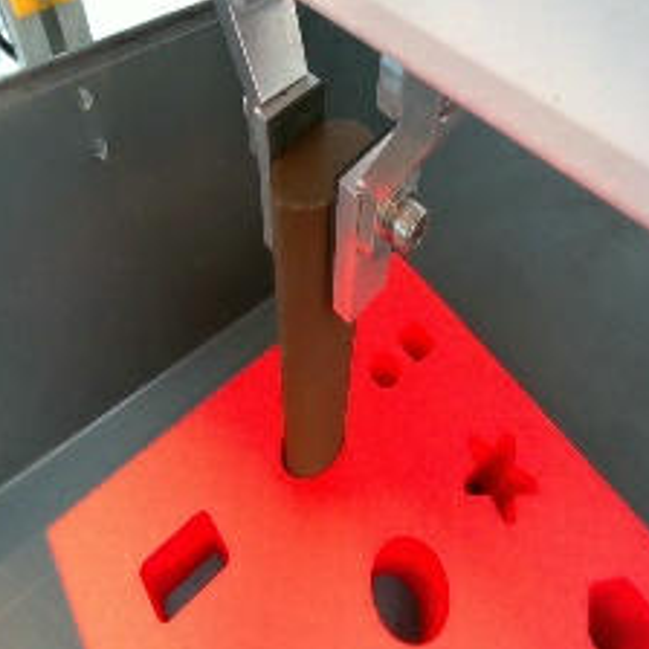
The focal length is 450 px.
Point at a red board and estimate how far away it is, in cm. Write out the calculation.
Position in the image: (534, 586)
Edge pixels: (97, 489), (609, 489)
Size in the image = 609 - 97 = 512 px
Physical size ≈ 25.3 cm
Depth = focal length × physical size / size in the image = 450 × 25.3 / 512 = 22.2 cm
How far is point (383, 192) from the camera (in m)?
0.111
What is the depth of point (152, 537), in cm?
20.8
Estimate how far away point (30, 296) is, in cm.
23.8
